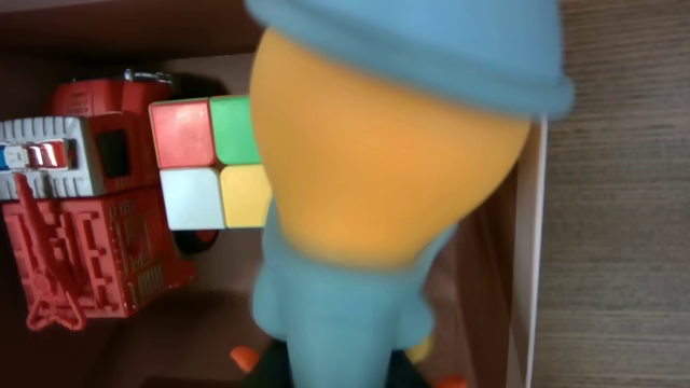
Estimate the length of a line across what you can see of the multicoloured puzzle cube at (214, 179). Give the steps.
Physical size ~ 4.9 cm
Endpoints: (202, 99), (222, 227)
Size in pixels = sqrt((222 - 202)**2 + (227 - 99)**2) = 130 px
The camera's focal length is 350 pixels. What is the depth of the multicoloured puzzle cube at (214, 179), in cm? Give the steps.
Depth = focal length * physical size / size in pixels = 350 * 4.9 / 130 = 13.2 cm
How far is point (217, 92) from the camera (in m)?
0.177
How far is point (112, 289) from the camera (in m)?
0.129
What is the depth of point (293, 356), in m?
0.063
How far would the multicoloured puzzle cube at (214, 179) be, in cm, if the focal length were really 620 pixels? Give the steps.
Depth = focal length * physical size / size in pixels = 620 * 4.9 / 130 = 23.4 cm
